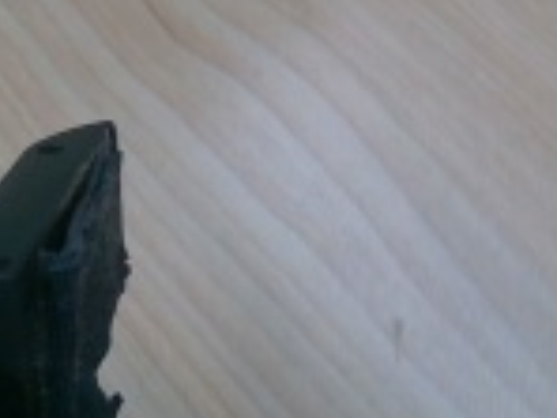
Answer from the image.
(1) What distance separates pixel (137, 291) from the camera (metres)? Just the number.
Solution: 0.188
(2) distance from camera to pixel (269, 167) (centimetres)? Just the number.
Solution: 20.4
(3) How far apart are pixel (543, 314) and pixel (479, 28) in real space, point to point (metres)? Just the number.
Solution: 0.082
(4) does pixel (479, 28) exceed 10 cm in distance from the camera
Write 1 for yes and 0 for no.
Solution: 1
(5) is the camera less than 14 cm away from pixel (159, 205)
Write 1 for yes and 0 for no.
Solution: 0
